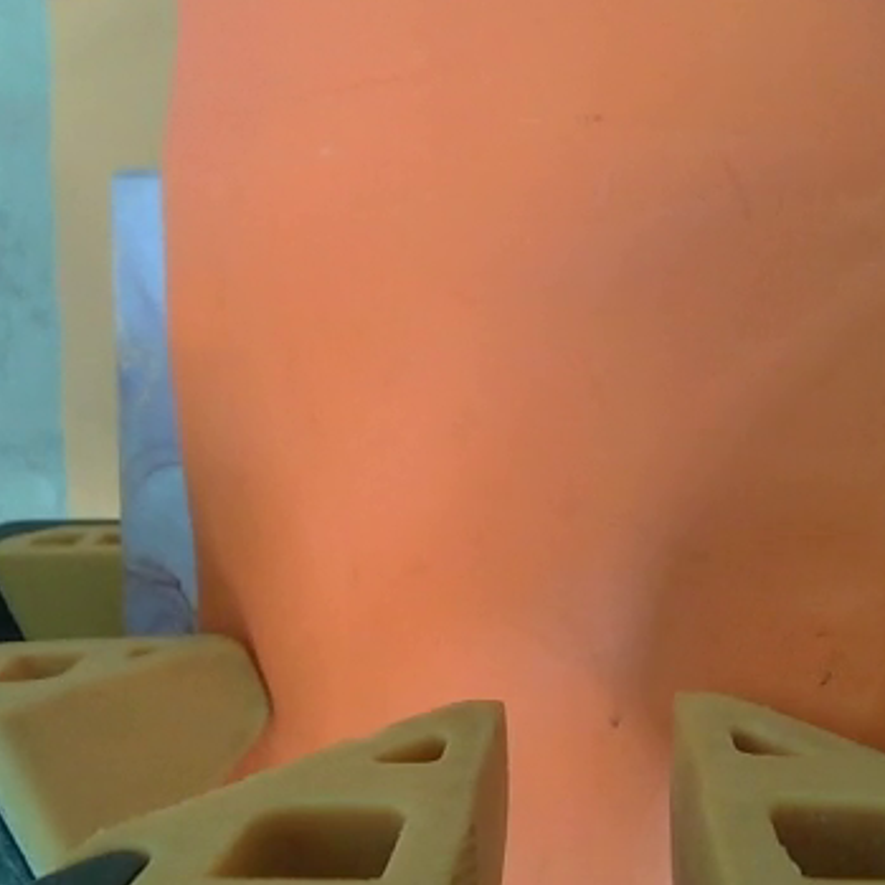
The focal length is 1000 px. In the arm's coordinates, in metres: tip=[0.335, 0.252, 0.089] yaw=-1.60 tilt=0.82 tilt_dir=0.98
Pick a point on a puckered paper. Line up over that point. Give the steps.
Puckered paper: at (620, 287)
Where the gripper would land: (673, 706)
Gap right in the picture ~ -0.005 m
Gap up in the picture ~ 0.043 m
Picture right, in the arm's axes = (cos(yaw), sin(yaw)) = (cos(-1.60), sin(-1.60)) = (-0.029, -1.000)
Picture up, in the arm's axes = (-sin(yaw), cos(yaw)) = (1.000, -0.029)
Move = gap right * picture right + gap up * picture up = -0.005 * (-0.029, -1.000) + 0.043 * (1.000, -0.029) = (0.043, 0.004) m
Target = tip + move = (0.335, 0.252) + (0.043, 0.004) = (0.378, 0.256) m
Distance to move = sqrt(0.043**2 + 0.004**2) = 0.043 m
Lined up to begin with (within 0.02 m)? 0.043 >= 0.02, so no
